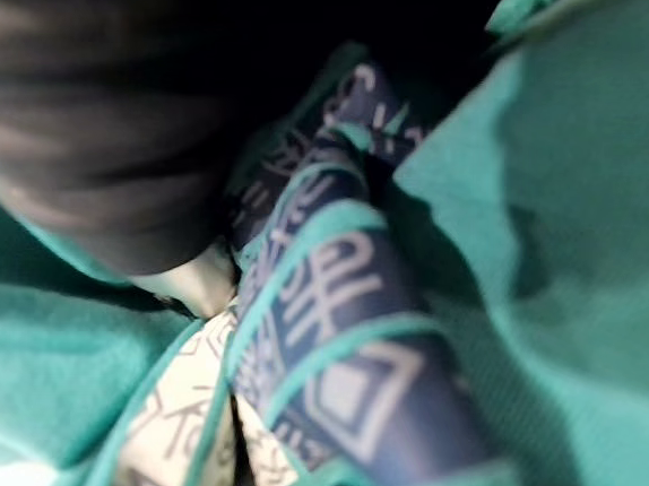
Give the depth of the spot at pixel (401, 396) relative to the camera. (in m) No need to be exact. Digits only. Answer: 0.04
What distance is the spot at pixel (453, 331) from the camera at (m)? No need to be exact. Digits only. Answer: 0.06
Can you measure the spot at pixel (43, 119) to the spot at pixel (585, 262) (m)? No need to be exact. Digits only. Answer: 0.10
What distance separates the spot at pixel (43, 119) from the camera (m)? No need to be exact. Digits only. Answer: 0.05
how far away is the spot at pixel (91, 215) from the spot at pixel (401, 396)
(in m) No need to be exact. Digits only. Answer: 0.06
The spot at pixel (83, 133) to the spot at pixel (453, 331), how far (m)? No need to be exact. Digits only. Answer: 0.07
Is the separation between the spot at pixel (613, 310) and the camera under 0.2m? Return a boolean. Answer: True
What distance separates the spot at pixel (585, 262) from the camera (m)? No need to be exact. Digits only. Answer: 0.07
